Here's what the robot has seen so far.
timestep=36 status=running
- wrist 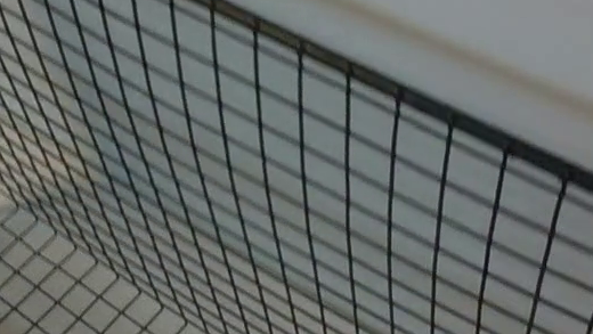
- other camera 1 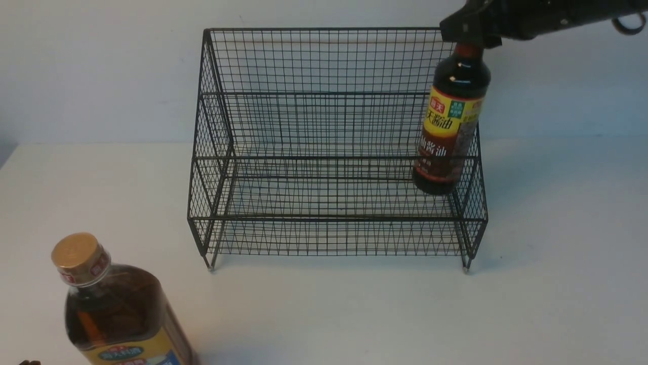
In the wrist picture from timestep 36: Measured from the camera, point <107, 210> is 52 cm away.
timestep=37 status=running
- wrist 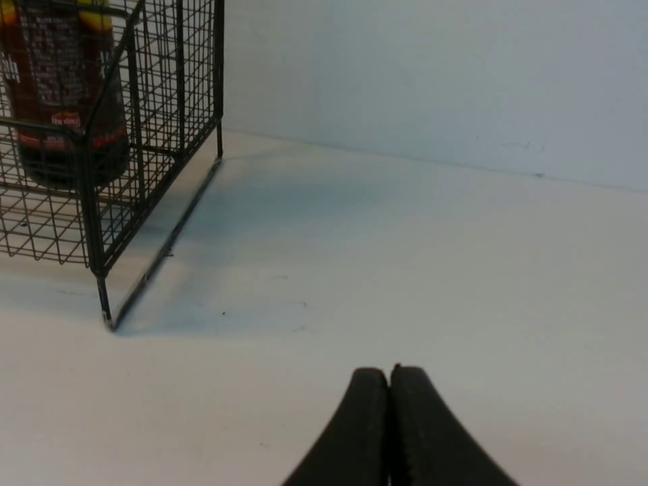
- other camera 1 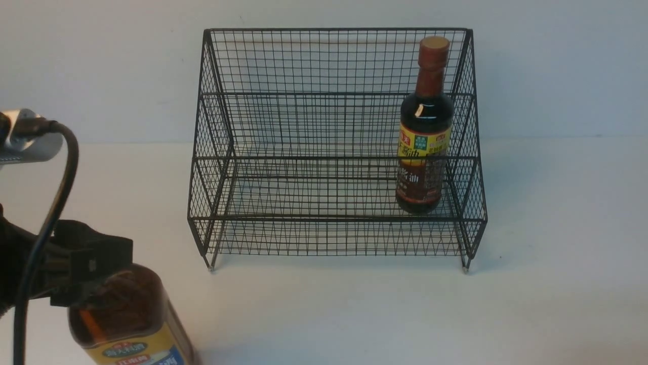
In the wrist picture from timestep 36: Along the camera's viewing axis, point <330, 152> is 35 cm out.
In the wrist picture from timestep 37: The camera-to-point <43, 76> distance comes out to 35 cm.
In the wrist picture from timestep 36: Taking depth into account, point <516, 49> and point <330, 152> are 8 cm apart.
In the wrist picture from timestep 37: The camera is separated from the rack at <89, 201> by 32 cm.
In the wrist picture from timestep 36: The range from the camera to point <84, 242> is 51 cm.
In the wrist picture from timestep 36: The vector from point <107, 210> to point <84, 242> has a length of 2 cm.
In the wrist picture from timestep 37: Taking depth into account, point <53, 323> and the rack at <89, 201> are 9 cm apart.
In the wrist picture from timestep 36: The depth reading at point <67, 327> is 48 cm.
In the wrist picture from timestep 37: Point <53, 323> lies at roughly 37 cm from the camera.
